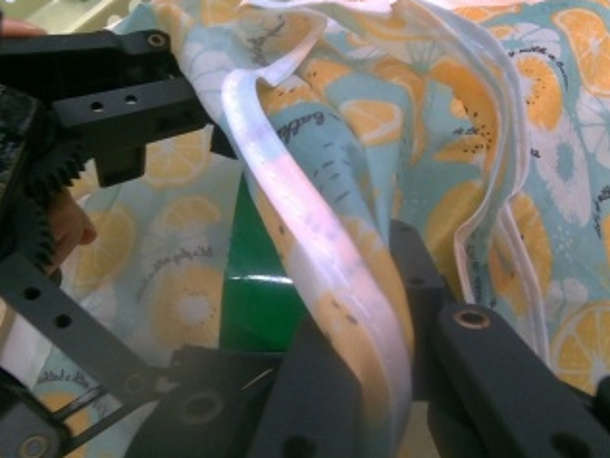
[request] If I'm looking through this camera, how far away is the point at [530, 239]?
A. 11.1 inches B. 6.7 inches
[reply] B
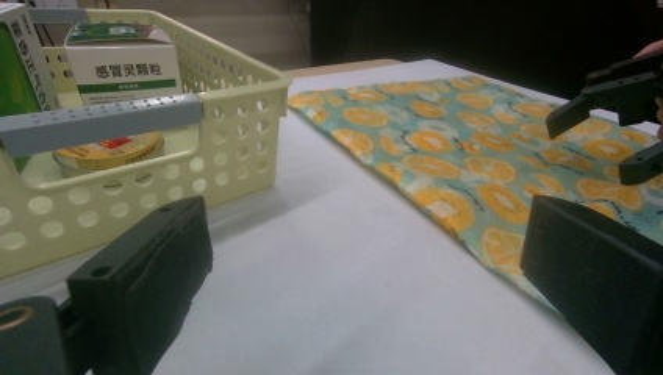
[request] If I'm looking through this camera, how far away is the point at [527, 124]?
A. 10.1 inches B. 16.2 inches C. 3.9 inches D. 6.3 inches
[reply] B
